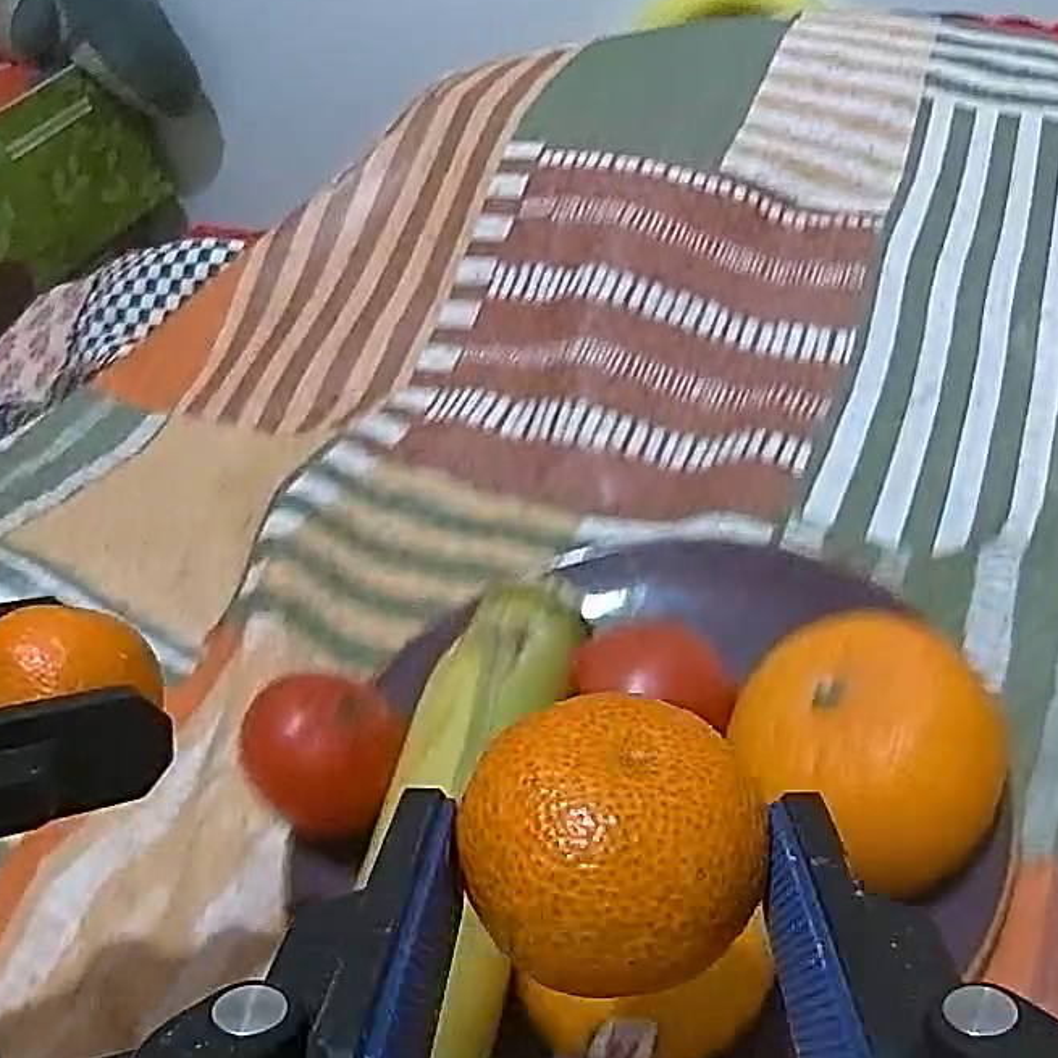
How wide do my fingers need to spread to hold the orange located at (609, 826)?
Probably around 0.034 metres.

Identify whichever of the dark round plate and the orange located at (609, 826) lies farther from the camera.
Looks like the dark round plate.

